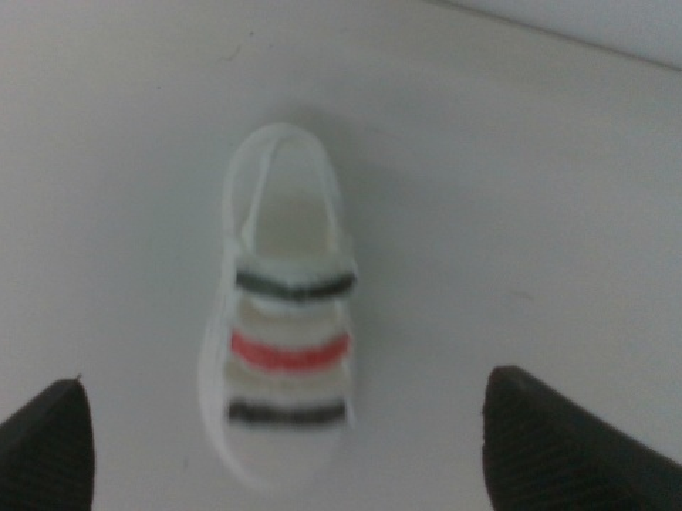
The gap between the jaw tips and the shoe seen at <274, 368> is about 13 centimeters.
